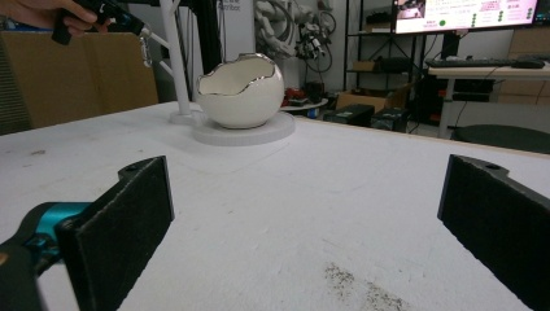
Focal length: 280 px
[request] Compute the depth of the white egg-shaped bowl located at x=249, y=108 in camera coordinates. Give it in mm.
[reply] roughly 392 millimetres
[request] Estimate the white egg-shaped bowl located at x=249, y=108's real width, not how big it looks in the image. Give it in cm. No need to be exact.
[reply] roughly 12 centimetres
